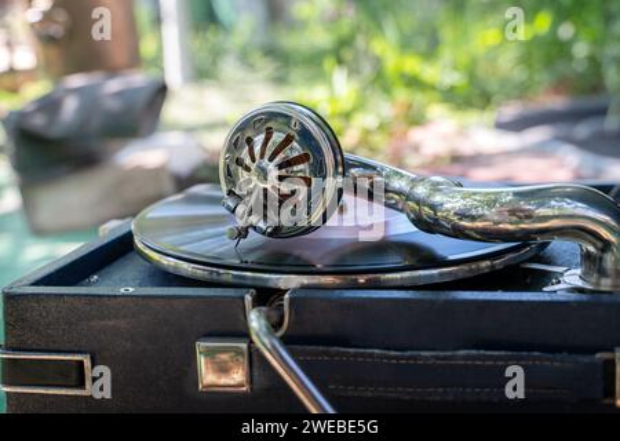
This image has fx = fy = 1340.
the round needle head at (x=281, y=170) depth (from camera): 684 mm
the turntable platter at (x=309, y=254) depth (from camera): 700 mm
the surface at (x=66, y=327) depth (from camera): 676 mm
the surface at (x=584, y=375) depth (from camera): 622 mm
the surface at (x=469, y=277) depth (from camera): 700 mm
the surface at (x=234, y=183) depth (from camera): 712 mm
